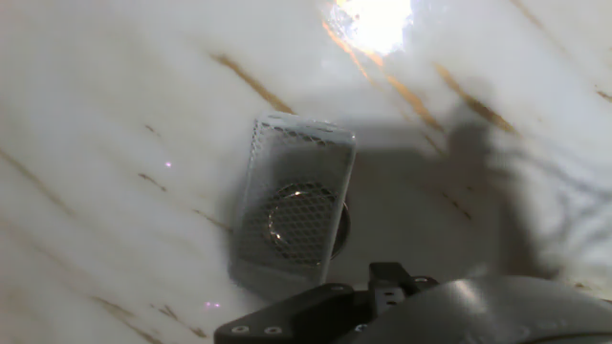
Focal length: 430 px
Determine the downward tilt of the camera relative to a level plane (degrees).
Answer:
77
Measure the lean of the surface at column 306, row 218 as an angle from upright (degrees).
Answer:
90
